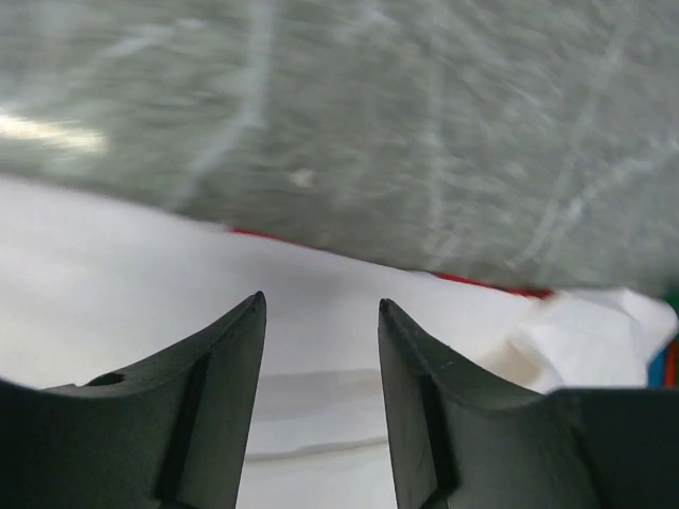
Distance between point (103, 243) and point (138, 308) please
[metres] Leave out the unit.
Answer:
0.034
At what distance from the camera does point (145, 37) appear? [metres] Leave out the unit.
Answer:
0.178
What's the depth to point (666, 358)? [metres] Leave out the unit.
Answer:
0.401
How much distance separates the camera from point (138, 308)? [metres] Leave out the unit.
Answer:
0.196
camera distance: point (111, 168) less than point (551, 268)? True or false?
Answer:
true
